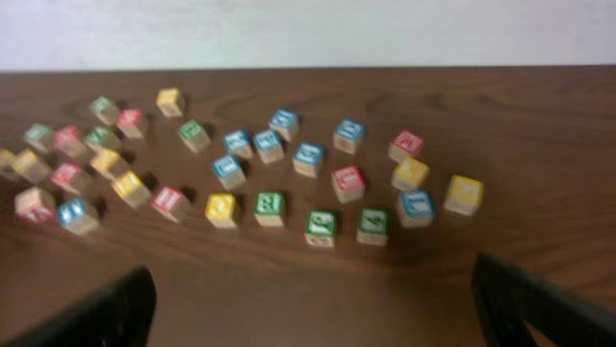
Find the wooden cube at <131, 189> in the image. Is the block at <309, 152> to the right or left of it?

right

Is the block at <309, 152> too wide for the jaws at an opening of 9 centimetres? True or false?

false

